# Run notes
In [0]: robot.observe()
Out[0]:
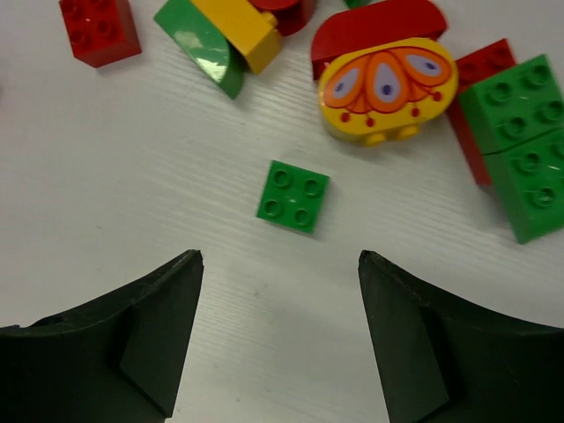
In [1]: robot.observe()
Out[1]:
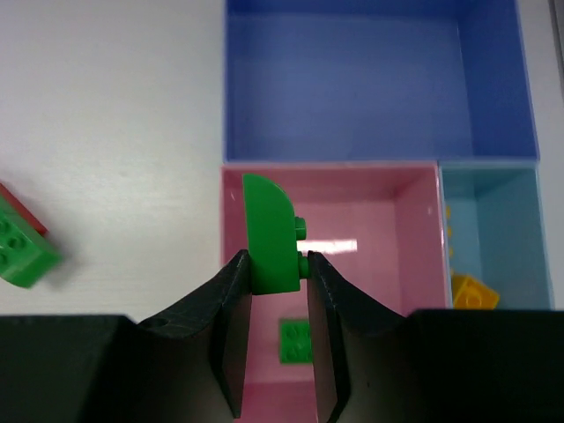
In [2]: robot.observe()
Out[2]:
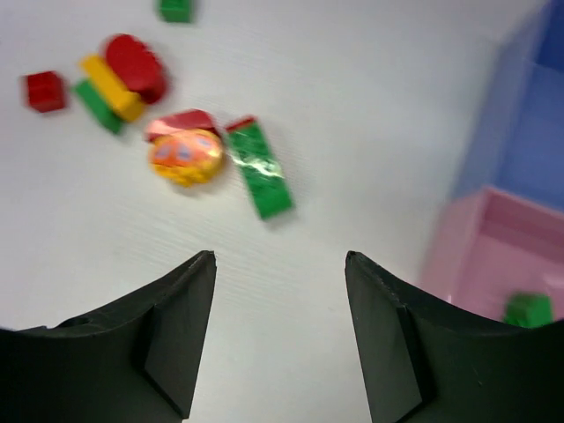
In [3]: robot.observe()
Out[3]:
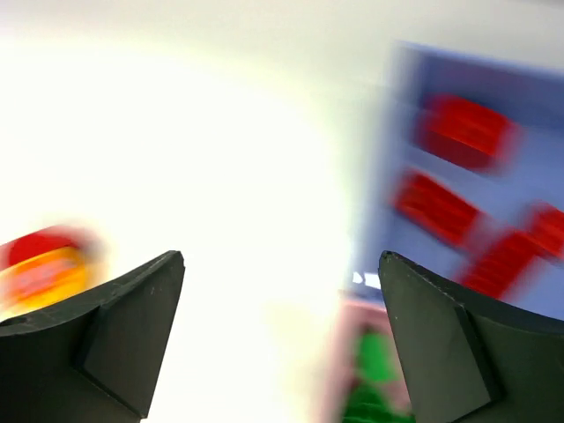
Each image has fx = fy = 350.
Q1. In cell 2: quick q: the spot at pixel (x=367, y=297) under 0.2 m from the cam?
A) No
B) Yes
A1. B

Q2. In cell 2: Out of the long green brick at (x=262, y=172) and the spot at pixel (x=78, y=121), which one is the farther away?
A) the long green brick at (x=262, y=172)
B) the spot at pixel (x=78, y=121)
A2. B

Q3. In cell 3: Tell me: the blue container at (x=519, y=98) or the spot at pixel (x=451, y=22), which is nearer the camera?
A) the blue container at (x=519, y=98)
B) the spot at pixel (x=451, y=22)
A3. A

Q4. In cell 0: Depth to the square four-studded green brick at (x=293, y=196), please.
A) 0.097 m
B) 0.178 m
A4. B

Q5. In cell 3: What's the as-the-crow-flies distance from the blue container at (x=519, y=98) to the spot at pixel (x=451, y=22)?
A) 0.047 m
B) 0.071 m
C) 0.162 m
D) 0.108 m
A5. D

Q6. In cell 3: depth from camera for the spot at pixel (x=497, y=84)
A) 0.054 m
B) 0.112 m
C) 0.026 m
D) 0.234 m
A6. D

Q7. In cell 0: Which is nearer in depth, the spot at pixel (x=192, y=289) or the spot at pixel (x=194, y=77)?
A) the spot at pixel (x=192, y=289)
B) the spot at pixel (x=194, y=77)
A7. A

